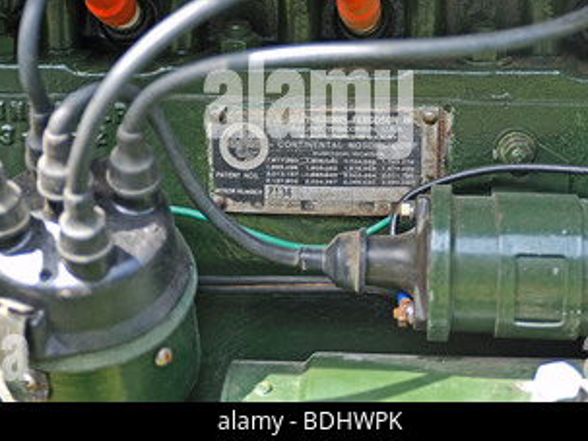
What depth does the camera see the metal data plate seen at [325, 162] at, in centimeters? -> 55.9 centimeters
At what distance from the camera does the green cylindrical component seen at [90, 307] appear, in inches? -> 18.9 inches
